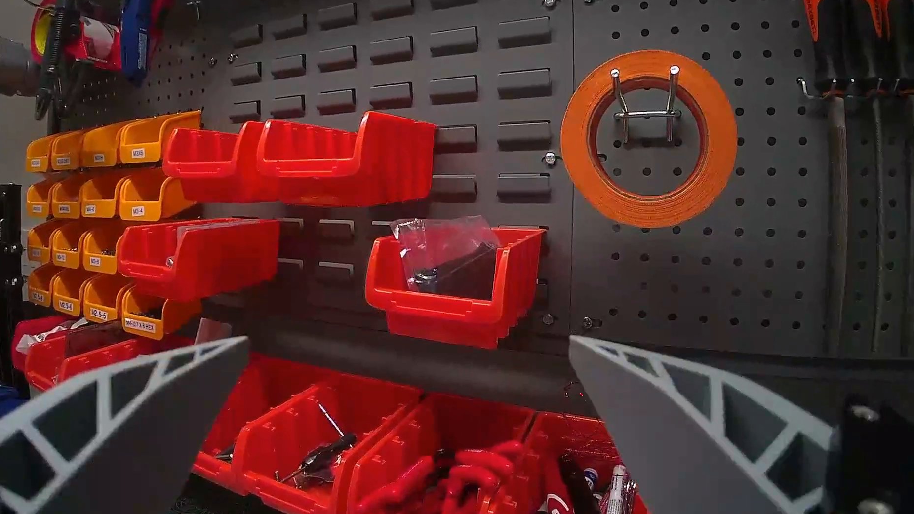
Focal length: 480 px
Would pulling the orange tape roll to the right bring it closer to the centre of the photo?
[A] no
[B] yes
[A]
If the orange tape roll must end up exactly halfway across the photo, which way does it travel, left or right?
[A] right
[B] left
[B]
